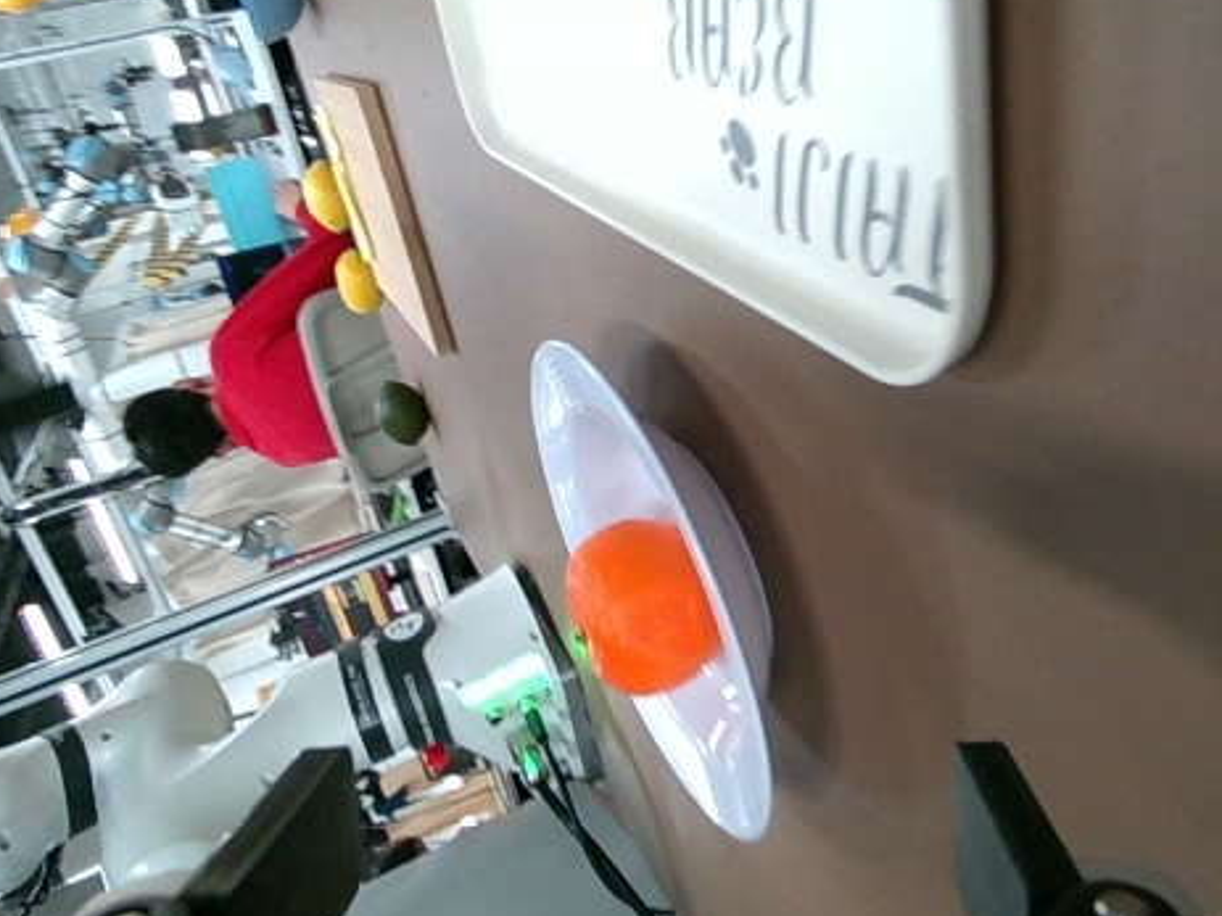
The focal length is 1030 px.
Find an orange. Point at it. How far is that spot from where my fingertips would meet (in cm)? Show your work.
Where the fingertips would meet: at (657, 759), depth ~ 16.4 cm
Orange: at (642, 603), depth ~ 40.0 cm
Forward = object depth - fingertip depth = 40.0 - 16.4 = 23.6 cm
Right of the fingertips ~ -2.1 cm
Down from the fingertips ~ 2.5 cm
Distance = sqrt(forward**2 + right**2 + down**2) = sqrt(23.6**2 + (-2.1)**2 + 2.5**2) = 23.8 cm
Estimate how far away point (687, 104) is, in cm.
30.5
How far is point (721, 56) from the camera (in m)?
0.28
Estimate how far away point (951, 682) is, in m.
0.28
